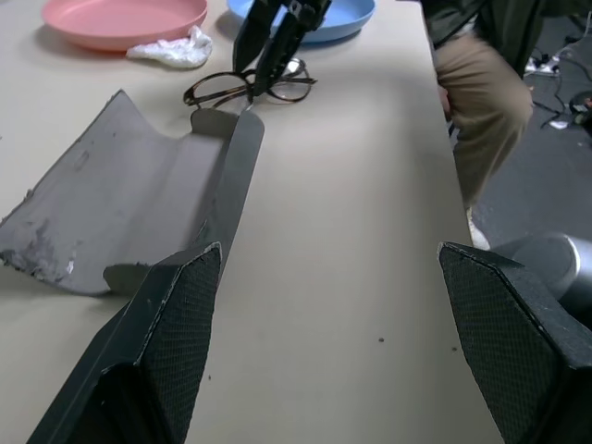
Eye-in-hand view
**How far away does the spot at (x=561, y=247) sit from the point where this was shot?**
0.357 meters

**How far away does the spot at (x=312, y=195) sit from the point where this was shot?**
0.260 meters

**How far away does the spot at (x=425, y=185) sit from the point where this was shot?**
0.271 meters

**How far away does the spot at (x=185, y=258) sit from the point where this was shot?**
0.084 meters

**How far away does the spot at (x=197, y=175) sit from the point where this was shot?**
0.273 meters

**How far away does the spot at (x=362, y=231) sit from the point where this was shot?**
0.238 meters

